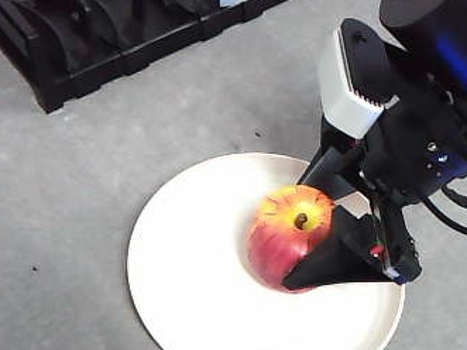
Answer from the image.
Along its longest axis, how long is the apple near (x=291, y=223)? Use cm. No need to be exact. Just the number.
8
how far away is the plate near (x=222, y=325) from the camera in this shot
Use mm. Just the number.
451
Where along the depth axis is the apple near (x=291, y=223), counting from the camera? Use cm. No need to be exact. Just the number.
44
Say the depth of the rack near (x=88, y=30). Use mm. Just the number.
508
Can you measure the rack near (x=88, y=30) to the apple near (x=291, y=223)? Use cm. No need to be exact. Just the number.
23
